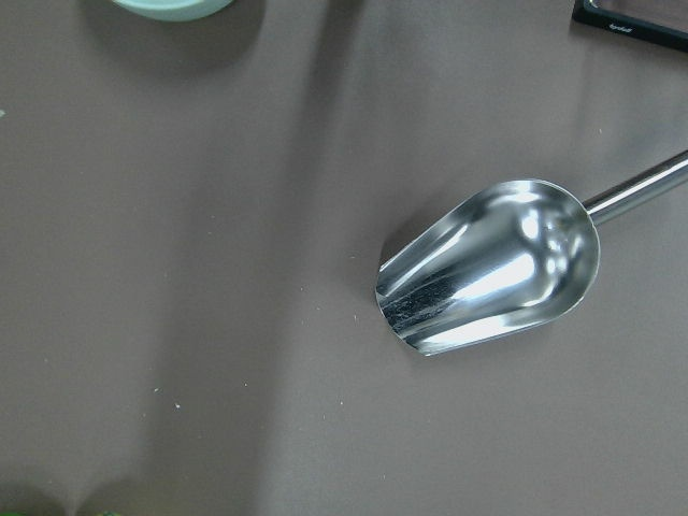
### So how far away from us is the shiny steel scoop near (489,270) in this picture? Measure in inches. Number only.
13.5

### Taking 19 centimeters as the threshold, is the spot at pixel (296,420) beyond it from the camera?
yes

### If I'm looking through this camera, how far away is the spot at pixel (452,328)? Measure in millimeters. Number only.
350

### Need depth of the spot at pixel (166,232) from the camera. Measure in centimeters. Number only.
35.9

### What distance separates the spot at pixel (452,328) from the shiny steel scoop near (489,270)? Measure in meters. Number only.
0.048

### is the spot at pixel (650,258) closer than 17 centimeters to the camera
no

